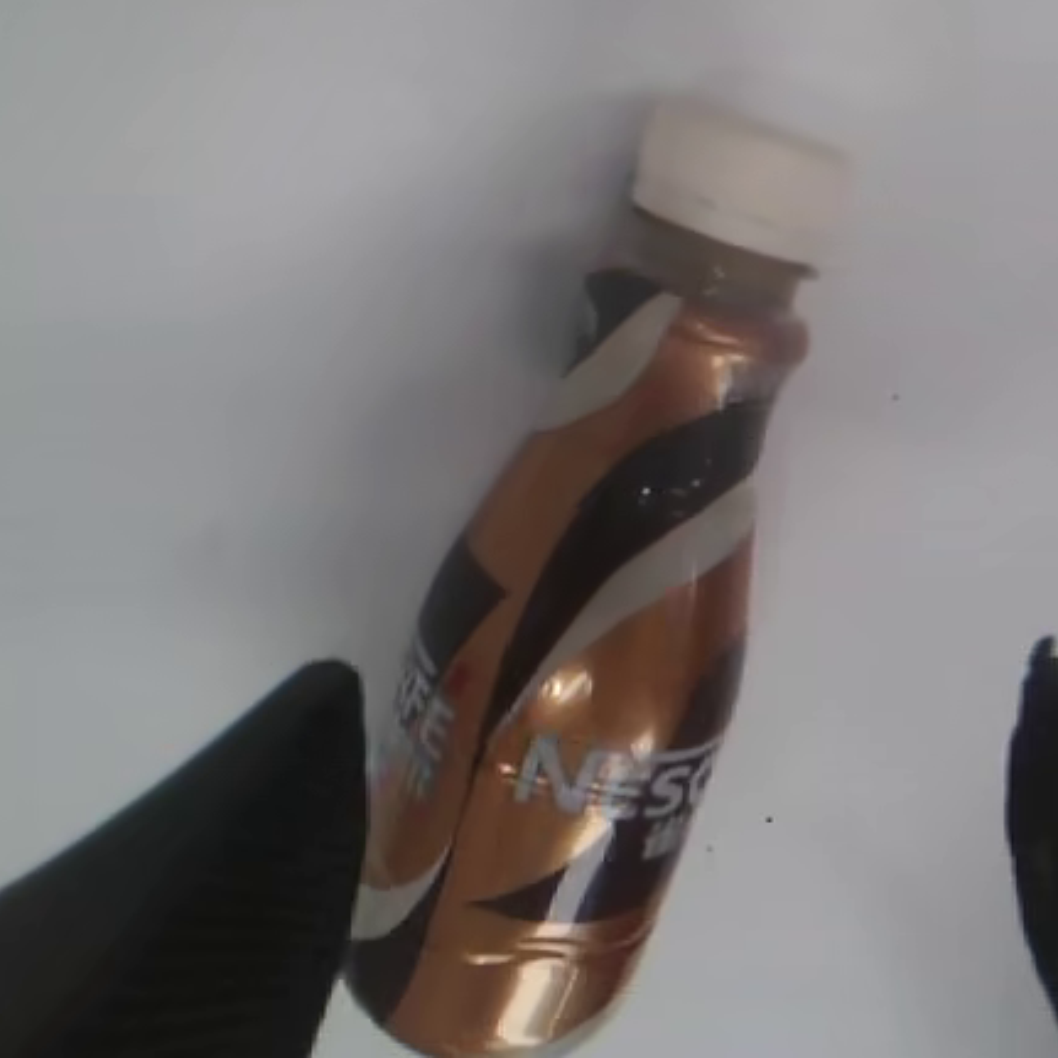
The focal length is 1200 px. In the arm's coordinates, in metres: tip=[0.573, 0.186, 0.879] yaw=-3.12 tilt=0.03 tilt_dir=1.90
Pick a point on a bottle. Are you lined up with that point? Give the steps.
Bottle: at (592, 718)
Spot straight below the gripper: (680, 461)
Offset right in the picture ≈ -0.013 m
Offset up in the picture ≈ -0.038 m
Picture right, in the arm's axes = (cos(yaw), sin(yaw)) = (cos(-3.12), sin(-3.12)) = (-1.000, -0.022)
Picture up, in the arm's axes = (-sin(yaw), cos(yaw)) = (0.022, -1.000)
Move = offset right × picture right + offset up × picture up = -0.013 × (-1.000, -0.022) + (-0.038) × (0.022, -1.000) = (0.012, 0.038) m
Target = tip + move = (0.573, 0.186) + (0.012, 0.038) = (0.585, 0.224) m
Length of the move = √(0.012² + 0.038²) = 0.040 m
Lined up (within 0.02 m)? 0.040 ≥ 0.02, so no
